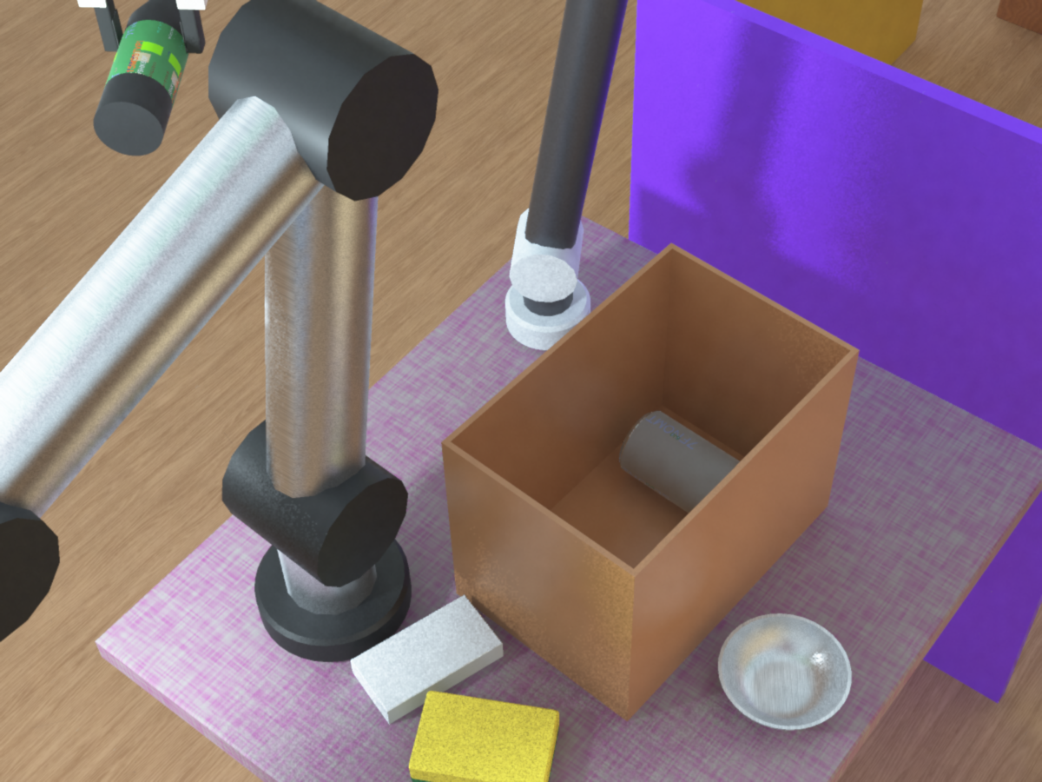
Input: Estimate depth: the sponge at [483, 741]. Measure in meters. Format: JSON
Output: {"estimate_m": 1.32}
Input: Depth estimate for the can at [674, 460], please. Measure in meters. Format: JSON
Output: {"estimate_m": 1.46}
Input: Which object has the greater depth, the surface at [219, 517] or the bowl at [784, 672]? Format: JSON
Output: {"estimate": "surface at [219, 517]"}
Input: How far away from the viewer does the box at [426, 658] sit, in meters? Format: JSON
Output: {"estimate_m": 1.38}
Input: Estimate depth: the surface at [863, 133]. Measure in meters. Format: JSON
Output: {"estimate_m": 1.63}
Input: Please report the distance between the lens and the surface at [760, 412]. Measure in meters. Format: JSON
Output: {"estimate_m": 1.48}
